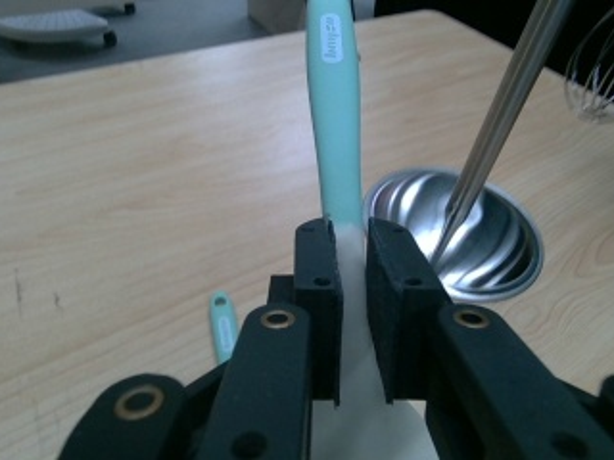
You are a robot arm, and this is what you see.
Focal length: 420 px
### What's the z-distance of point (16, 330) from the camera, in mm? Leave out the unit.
252

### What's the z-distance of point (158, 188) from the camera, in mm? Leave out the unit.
345

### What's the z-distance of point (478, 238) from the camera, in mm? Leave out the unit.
329

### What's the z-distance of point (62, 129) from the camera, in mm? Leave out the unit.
389

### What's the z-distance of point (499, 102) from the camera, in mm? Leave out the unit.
254

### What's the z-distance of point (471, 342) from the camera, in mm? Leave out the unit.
65

